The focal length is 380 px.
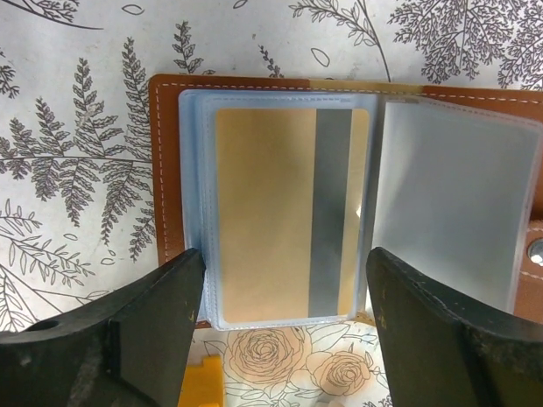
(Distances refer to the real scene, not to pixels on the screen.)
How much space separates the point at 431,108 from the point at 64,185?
13.5 centimetres

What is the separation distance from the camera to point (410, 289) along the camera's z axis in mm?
97

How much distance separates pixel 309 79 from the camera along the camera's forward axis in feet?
0.469

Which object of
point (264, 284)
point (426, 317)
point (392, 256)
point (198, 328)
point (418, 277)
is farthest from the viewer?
point (198, 328)

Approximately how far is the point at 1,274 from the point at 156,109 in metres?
0.092

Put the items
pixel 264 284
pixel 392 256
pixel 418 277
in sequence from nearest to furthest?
pixel 418 277
pixel 392 256
pixel 264 284

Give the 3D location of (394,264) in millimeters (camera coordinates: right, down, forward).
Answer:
(39, 19, 118)

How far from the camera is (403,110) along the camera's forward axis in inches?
5.12

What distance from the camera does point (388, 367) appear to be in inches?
4.63

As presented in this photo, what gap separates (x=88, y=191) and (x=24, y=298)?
5.4 centimetres

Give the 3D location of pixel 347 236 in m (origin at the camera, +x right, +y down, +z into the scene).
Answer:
(0.030, 0.013, 0.146)

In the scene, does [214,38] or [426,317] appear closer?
[426,317]

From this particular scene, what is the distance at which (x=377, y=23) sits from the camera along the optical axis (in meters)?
0.140

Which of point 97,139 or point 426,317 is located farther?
point 97,139

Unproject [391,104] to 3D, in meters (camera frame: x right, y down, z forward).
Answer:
(0.043, -0.035, 0.133)

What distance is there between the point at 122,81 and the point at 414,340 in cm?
12.6

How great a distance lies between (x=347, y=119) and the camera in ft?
0.432

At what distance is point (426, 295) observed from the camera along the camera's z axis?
9.1 centimetres

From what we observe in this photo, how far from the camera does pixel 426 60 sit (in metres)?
0.145

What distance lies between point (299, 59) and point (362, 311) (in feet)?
0.352

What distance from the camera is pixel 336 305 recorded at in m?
0.155

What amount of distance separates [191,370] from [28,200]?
0.097 m
